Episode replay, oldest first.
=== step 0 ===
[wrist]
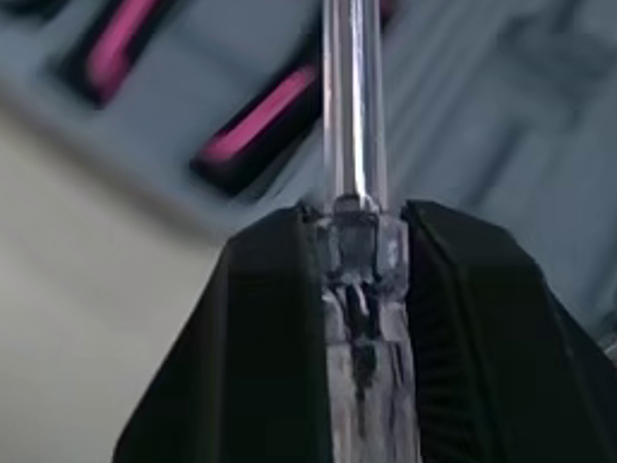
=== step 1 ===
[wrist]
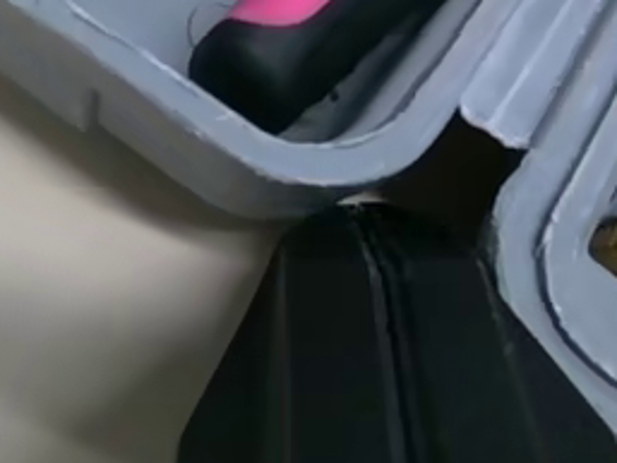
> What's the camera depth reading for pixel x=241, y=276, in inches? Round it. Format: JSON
{"value_in": 4}
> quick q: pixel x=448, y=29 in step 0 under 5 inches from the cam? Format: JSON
{"value": false}
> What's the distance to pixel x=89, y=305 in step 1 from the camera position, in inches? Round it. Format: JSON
{"value_in": 3}
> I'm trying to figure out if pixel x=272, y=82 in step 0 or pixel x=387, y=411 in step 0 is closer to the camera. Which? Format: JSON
{"value": "pixel x=387, y=411 in step 0"}
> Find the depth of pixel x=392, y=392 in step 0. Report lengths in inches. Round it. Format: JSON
{"value_in": 4}
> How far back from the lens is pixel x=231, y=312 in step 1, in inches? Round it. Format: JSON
{"value_in": 4}
